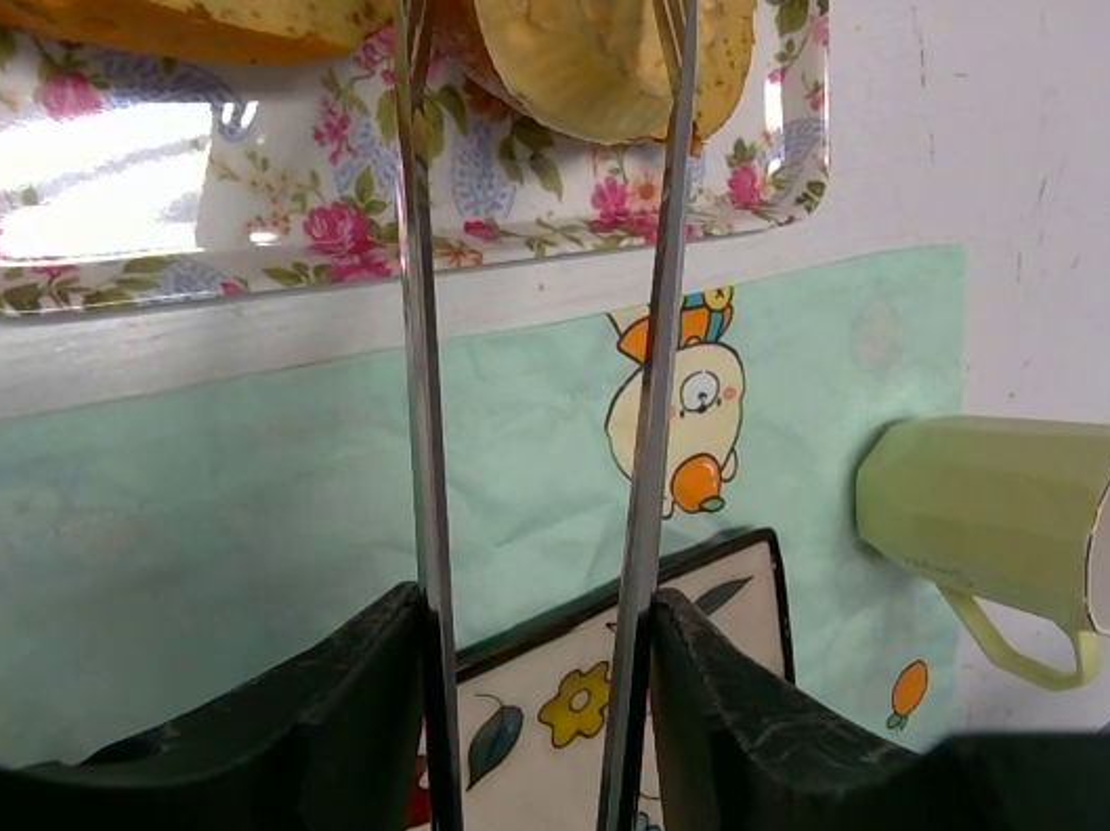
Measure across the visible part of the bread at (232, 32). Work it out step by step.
Actual span: about 7.1 cm
Edges: (28, 32), (372, 32)
Span in the image = 372 - 28 = 344 px
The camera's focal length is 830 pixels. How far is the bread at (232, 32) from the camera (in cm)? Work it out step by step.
Depth = focal length * actual span / span in the image = 830 * 7.1 / 344 = 17.1 cm
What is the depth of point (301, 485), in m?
0.236
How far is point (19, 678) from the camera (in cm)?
20.4
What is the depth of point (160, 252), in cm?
20.2
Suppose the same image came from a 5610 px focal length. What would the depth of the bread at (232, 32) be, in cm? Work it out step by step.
Depth = focal length * actual span / span in the image = 5610 * 7.1 / 344 = 115.8 cm
